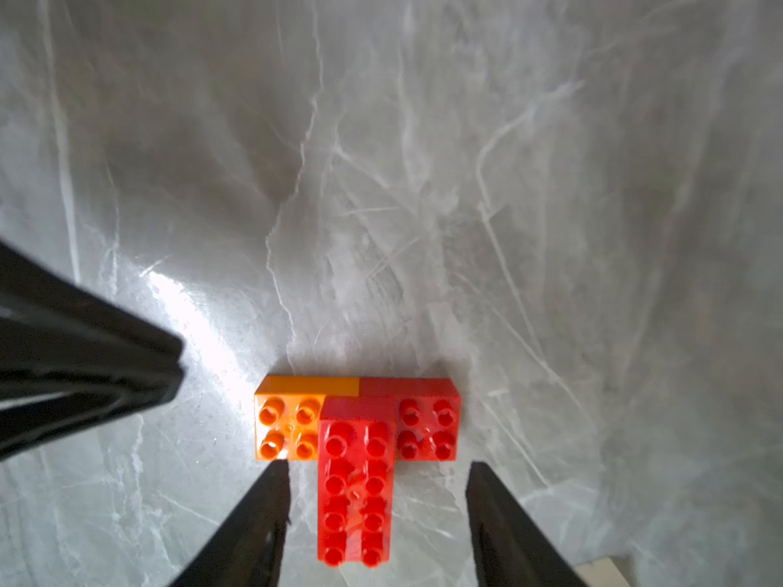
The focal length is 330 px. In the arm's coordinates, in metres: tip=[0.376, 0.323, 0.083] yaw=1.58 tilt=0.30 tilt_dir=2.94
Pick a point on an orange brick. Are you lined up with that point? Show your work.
Orange brick: pixel (288, 398)
Going straight down, the gripper lands at: (373, 389)
Error right in the image ≈ -0.039 m
Error up in the image ≈ -0.005 m
Image right, in the arm's axes = (cos(yaw), sin(yaw)) = (cos(1.58), sin(1.58)) = (-0.009, 1.000)
Image up, in the arm's axes = (-sin(yaw), cos(yaw)) = (-1.000, -0.009)
Move = error right × image right + error up × image up = -0.039 × (-0.009, 1.000) + (-0.005) × (-1.000, -0.009) = (0.005, -0.039) m
Goal = tip + move = (0.376, 0.323) + (0.005, -0.039) = (0.381, 0.284) m
Distance to move = √(0.005² + (-0.039)²) = 0.039 m
Lined up (within 0.02 m)? 0.039 ≥ 0.02, so no
